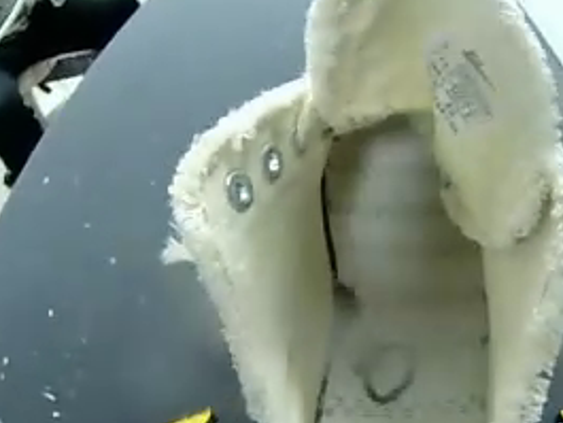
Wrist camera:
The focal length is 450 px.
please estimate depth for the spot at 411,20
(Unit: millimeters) Approximately 108mm.
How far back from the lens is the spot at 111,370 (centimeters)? Approximately 18cm.
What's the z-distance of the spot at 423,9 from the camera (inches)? Approximately 4in.
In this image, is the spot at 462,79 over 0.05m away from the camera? Yes.
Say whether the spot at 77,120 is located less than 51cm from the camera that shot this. Yes.
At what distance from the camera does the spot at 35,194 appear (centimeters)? Approximately 27cm.
